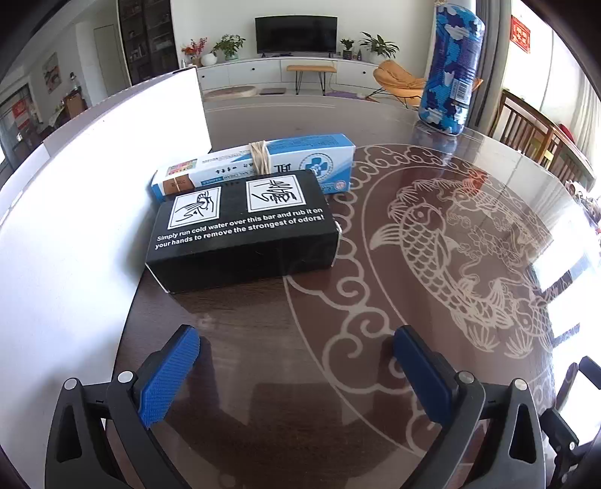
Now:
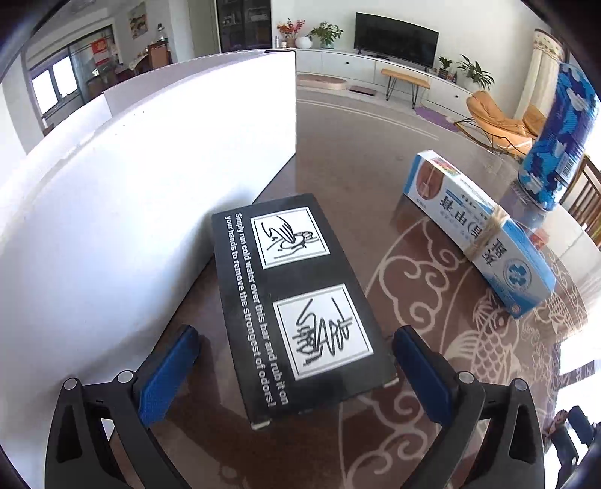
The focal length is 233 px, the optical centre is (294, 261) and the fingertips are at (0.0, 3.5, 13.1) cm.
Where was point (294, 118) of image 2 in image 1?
[205, 123]
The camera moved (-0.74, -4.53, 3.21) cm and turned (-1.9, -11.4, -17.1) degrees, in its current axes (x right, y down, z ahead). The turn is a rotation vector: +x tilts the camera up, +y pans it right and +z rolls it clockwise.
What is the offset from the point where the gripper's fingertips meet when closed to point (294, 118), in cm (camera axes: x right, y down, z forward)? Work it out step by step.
In image 1: (205, 123)
Lens distortion: too large to triangulate
Depth by eye ≈ 17.0 cm
Right of the camera ≈ 0.0 cm
Down from the camera ≈ -12.0 cm
From the fingertips = (right, down, depth) - fingertips = (0.0, -12.0, 17.0) - (0.0, 3.5, 13.1) = (0.0, -15.5, 3.9) cm
Between the fingers? no
